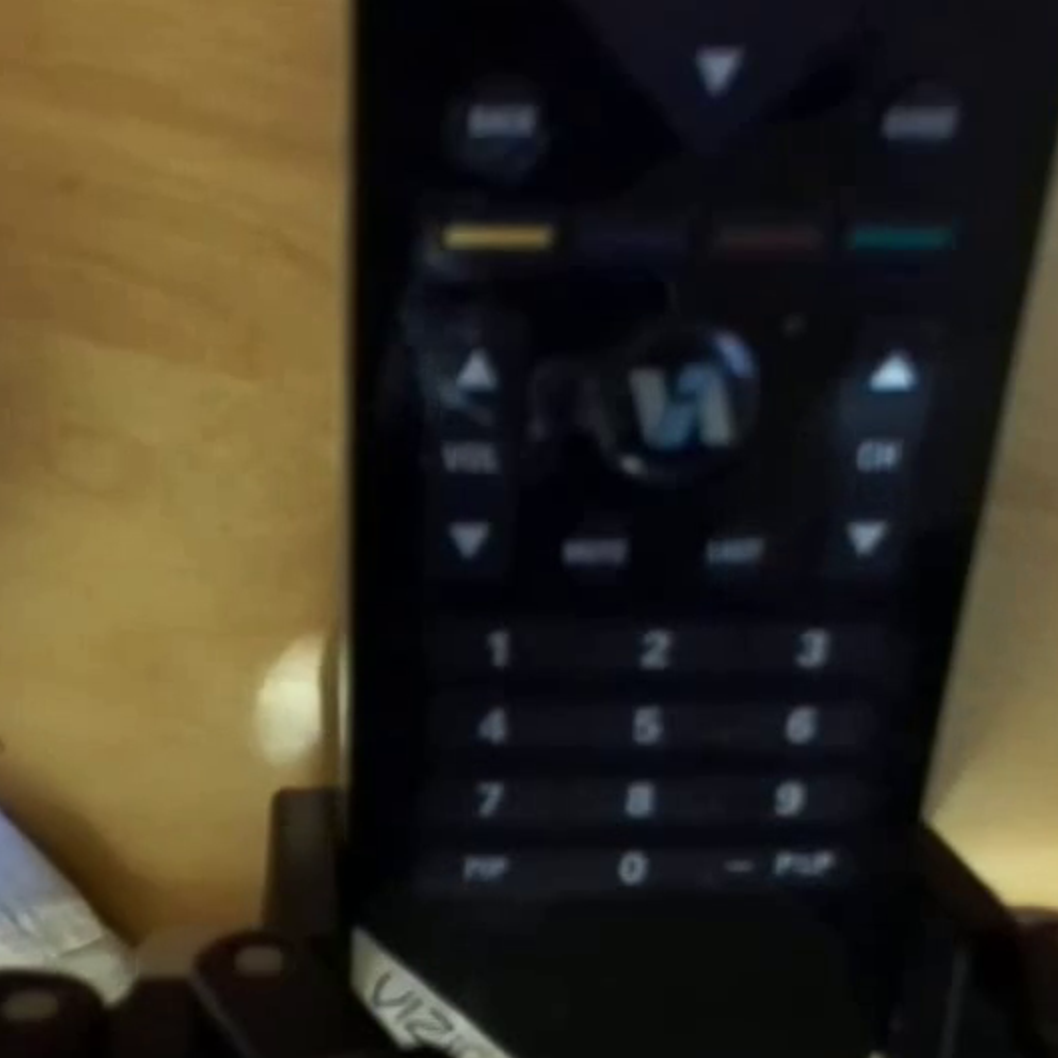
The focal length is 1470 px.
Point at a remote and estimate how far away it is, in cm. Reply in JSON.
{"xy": [707, 155], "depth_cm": 11.3}
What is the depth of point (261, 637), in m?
0.17
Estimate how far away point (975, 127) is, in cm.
11.2
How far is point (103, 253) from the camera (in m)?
0.16
